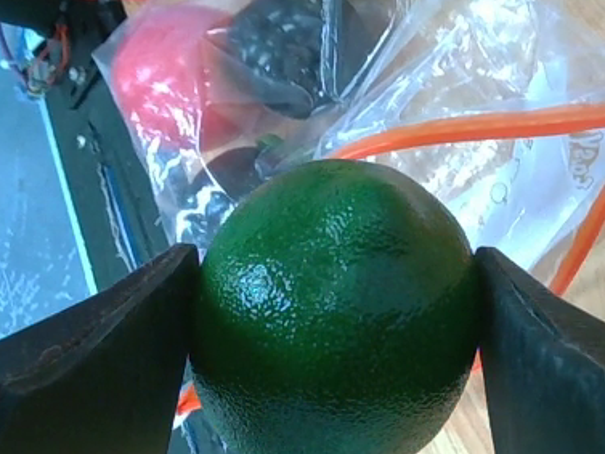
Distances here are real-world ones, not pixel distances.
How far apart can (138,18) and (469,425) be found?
0.821ft

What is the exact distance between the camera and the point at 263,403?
0.382ft

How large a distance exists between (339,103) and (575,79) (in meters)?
0.106

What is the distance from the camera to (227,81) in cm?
28.6

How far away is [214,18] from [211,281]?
0.201 m

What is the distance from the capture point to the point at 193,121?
295 millimetres

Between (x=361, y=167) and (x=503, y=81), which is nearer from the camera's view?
(x=361, y=167)

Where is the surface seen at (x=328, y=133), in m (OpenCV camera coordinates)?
(0.013, -0.044, 0.295)

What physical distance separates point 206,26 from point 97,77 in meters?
0.227

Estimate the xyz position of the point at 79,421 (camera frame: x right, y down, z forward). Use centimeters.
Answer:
(-3.0, 2.6, 8.9)

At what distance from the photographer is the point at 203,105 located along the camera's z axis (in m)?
0.291

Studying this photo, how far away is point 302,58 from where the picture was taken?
27.1 centimetres

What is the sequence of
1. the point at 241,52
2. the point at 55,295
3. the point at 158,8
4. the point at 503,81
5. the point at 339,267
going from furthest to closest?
the point at 55,295 > the point at 158,8 > the point at 241,52 > the point at 503,81 > the point at 339,267

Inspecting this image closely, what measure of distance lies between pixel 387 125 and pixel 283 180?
170 millimetres

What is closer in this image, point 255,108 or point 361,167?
point 361,167

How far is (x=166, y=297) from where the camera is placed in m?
0.124

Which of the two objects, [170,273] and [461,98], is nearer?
[170,273]

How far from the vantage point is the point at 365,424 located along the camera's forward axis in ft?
0.375

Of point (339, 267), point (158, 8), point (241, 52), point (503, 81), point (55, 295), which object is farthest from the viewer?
point (55, 295)

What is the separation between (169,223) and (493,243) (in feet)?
0.512

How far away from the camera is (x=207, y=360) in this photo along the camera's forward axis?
0.124m

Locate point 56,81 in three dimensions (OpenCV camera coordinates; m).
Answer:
(-0.205, -0.123, 0.536)

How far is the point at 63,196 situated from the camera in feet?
1.735
